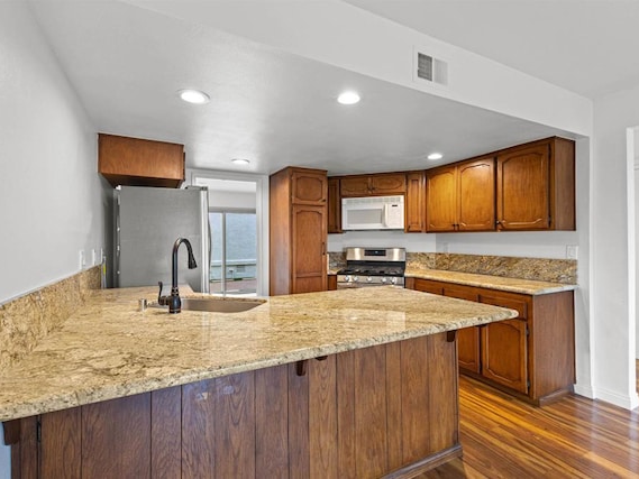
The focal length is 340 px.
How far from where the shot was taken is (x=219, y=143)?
2.77 m

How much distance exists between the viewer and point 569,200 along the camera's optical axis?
109 inches

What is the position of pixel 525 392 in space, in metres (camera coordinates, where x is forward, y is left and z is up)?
(2.62, -1.55, -1.16)

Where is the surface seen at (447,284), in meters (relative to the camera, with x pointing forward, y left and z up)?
(3.20, -1.19, -0.42)

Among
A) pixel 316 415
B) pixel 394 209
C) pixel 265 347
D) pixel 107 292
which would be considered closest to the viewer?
pixel 265 347

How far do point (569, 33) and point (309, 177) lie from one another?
2504mm

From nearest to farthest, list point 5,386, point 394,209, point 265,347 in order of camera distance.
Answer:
1. point 5,386
2. point 265,347
3. point 394,209

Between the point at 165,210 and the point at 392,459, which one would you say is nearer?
the point at 392,459

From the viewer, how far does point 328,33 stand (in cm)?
148

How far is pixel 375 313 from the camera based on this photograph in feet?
5.19

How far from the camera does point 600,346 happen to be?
270cm

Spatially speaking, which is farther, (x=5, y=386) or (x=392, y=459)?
(x=392, y=459)

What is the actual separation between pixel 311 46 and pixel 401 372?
1578 mm

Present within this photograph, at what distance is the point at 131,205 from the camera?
2640 millimetres

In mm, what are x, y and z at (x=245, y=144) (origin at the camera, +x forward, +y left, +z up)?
(2808, 618, 792)

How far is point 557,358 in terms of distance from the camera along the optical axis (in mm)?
2717

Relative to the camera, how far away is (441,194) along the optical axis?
376 cm

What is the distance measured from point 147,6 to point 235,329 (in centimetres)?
118

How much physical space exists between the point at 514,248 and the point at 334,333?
110 inches

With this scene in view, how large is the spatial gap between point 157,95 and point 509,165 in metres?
2.81

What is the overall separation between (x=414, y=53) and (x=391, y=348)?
1479mm

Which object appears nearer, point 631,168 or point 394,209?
point 631,168

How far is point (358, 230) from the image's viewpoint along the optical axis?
169 inches
